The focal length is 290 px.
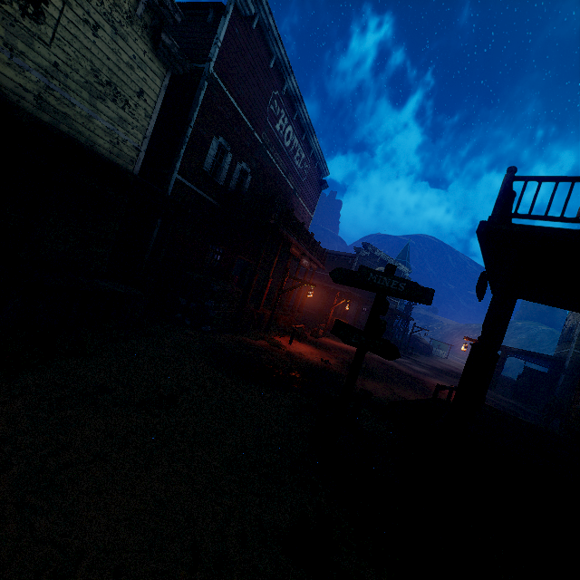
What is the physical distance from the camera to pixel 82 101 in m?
7.07

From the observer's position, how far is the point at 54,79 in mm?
6477

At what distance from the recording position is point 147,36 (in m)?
7.98

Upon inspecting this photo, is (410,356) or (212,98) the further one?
(410,356)

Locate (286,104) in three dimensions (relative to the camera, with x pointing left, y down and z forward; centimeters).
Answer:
(17, -1011, 1581)

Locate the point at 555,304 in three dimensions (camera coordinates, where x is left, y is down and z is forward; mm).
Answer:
(-8241, 437, 9016)

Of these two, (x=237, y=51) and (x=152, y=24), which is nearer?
(x=152, y=24)

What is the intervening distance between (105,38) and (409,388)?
15575 millimetres

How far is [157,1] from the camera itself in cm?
773

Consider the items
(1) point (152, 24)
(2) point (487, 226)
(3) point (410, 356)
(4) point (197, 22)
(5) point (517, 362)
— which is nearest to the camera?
(2) point (487, 226)

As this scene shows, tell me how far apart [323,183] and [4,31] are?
69.9 feet

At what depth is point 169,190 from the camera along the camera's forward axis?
1043cm

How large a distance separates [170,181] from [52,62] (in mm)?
4269

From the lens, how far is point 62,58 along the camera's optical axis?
646cm

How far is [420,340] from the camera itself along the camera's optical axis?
127 feet

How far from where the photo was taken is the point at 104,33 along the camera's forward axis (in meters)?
7.06

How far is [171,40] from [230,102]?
3746 millimetres

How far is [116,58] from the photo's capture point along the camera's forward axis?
7457mm

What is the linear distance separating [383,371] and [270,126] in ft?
46.0

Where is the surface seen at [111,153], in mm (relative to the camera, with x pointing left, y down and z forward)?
(4986, -3799, 8078)

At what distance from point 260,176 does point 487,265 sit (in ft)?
39.5

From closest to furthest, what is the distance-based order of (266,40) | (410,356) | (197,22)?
(197,22)
(266,40)
(410,356)

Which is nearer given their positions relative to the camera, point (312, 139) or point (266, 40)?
point (266, 40)
